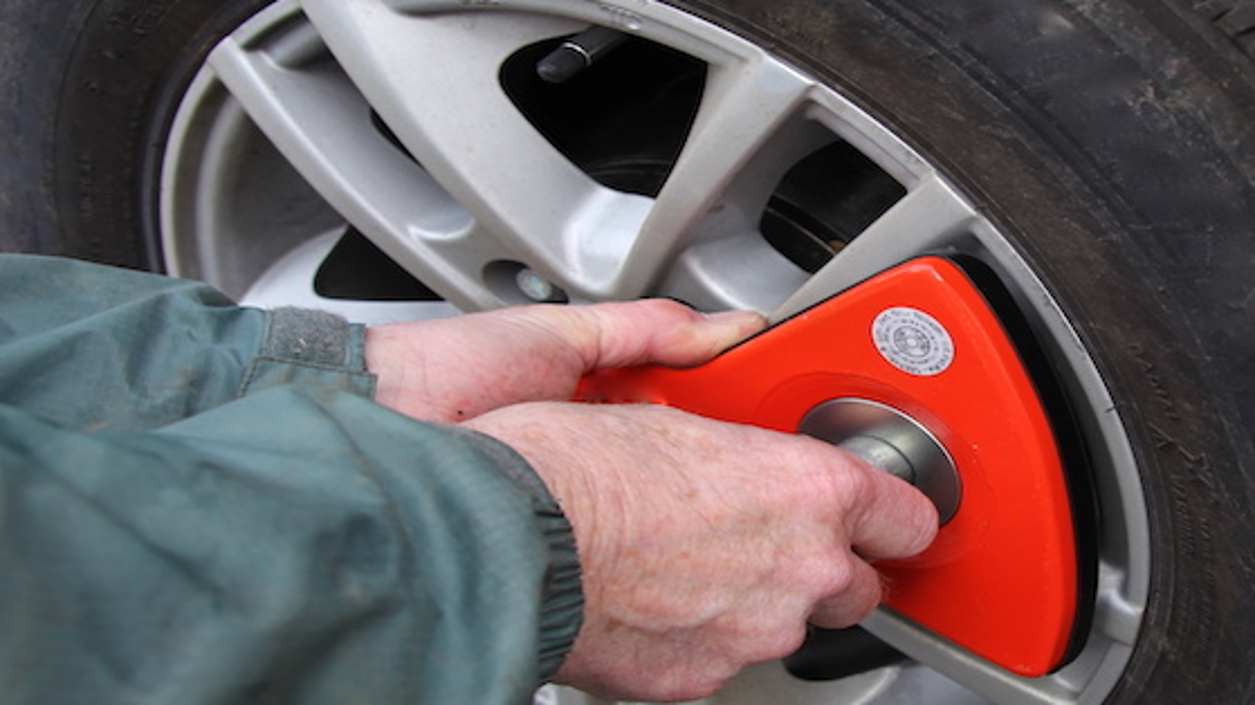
Please tell me the depth of the jacket cuff near (553, 555) as seen from the camera.
Answer:
approx. 98.4 cm
